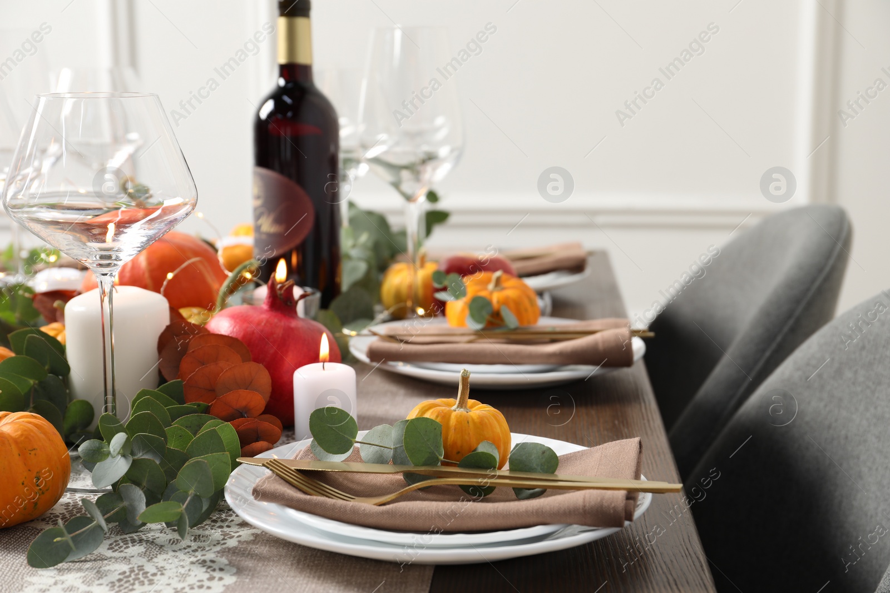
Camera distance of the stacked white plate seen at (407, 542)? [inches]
24.6 in
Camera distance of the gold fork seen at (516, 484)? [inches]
25.8 in
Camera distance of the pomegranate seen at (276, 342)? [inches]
34.1 in
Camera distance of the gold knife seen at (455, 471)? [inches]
26.5 in
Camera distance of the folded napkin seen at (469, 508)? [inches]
25.3 in
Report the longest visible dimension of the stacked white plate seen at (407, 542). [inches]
8.3 in
